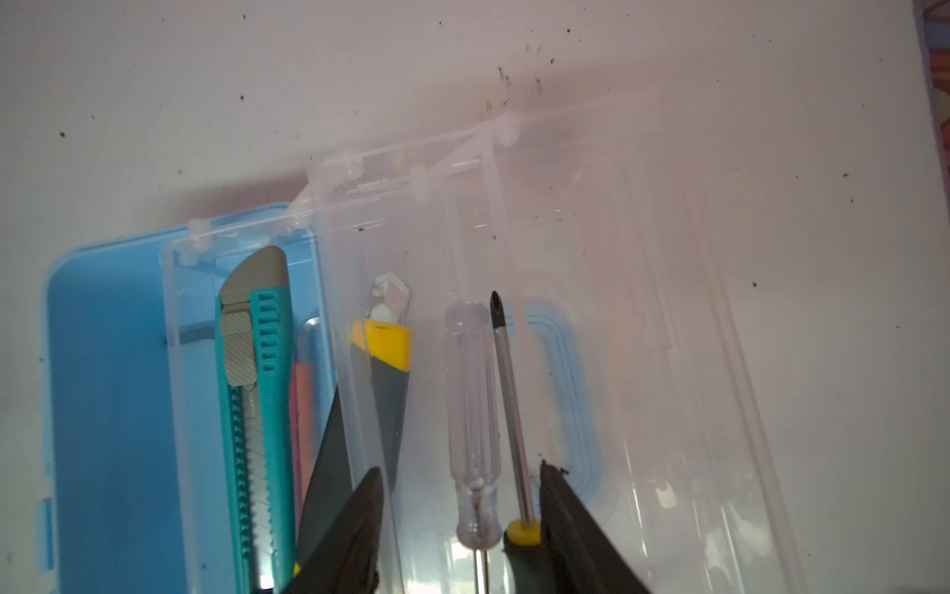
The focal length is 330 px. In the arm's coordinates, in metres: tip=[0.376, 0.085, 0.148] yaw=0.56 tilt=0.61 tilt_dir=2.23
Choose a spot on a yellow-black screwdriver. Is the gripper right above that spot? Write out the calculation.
Yellow-black screwdriver: pixel (508, 401)
Spot straight below the gripper: (456, 461)
Error right in the picture ≈ 0.018 m
Error up in the picture ≈ 0.018 m
Picture right, in the arm's axes = (cos(yaw), sin(yaw)) = (cos(0.56), sin(0.56)) = (0.847, 0.531)
Picture up, in the arm's axes = (-sin(yaw), cos(yaw)) = (-0.531, 0.847)
Move = error right * picture right + error up * picture up = 0.018 * (0.847, 0.531) + 0.018 * (-0.531, 0.847) = (0.006, 0.025) m
New position = tip + move = (0.376, 0.085) + (0.006, 0.025) = (0.382, 0.110) m
Length of the move = sqrt(0.006^2 + 0.025^2) = 0.026 m
Lined up (within 0.02 m)? 0.026 >= 0.02, so no
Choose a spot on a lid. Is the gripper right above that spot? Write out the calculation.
Lid: pixel (642, 308)
Spot straight below the gripper: (456, 461)
Error right in the picture ≈ 0.123 m
Error up in the picture ≈ 0.061 m
Picture right, in the arm's axes = (cos(yaw), sin(yaw)) = (cos(0.56), sin(0.56)) = (0.847, 0.531)
Picture up, in the arm's axes = (-sin(yaw), cos(yaw)) = (-0.531, 0.847)
Move = error right * picture right + error up * picture up = 0.123 * (0.847, 0.531) + 0.061 * (-0.531, 0.847) = (0.072, 0.117) m
New position = tip + move = (0.376, 0.085) + (0.072, 0.117) = (0.448, 0.202) m
Length of the move = sqrt(0.072^2 + 0.117^2) = 0.137 m
Lined up (within 0.02 m)? 0.137 >= 0.02, so no
